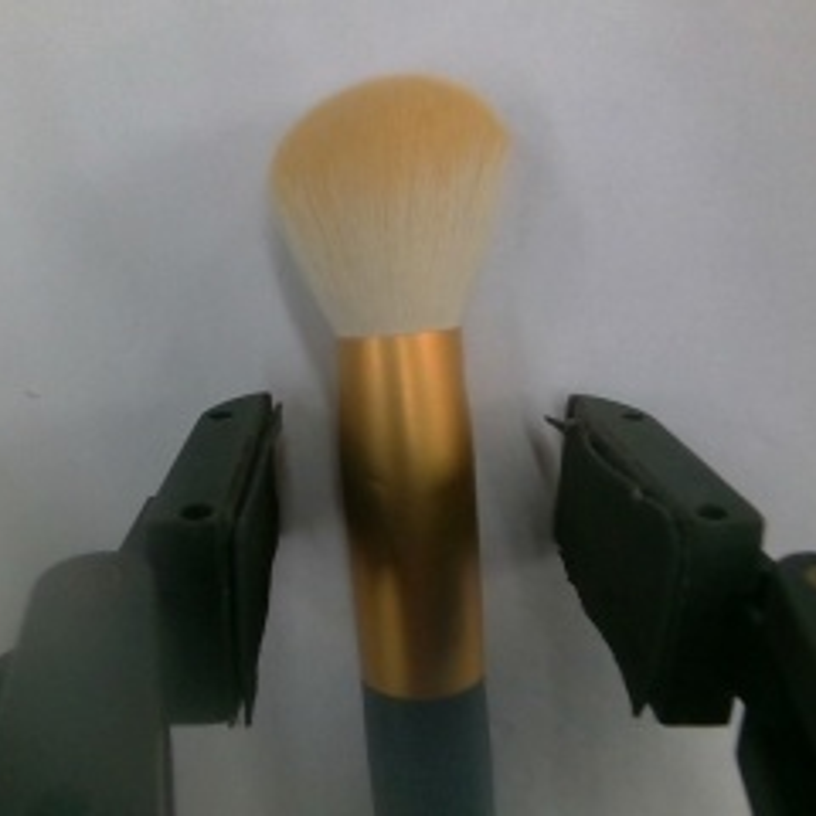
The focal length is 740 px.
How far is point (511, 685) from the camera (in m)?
0.11
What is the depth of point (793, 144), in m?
0.10
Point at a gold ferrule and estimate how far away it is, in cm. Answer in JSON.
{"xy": [406, 447], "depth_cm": 8.8}
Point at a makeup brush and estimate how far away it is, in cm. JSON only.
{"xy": [385, 178], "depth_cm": 8.2}
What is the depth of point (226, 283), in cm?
10.6
